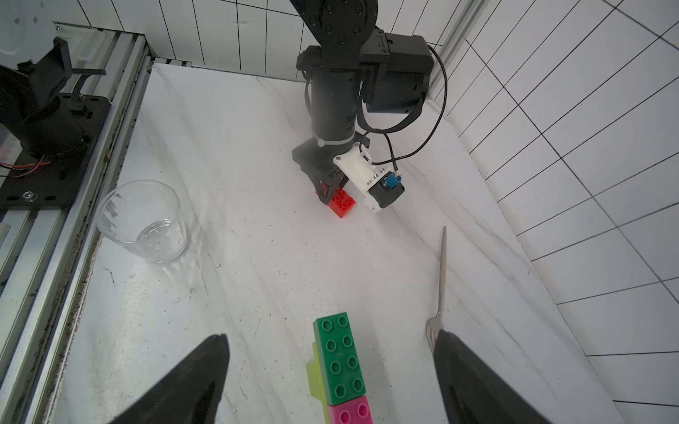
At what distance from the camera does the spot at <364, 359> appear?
It's about 30.5 centimetres away.
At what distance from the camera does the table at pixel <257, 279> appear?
It's about 32.1 centimetres away.
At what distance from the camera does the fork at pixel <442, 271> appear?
It's about 39.7 centimetres away.
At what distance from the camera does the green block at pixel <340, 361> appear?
It's about 21.5 centimetres away.
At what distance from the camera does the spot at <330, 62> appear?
It's about 23.5 centimetres away.
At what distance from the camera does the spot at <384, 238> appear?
It's about 40.5 centimetres away.
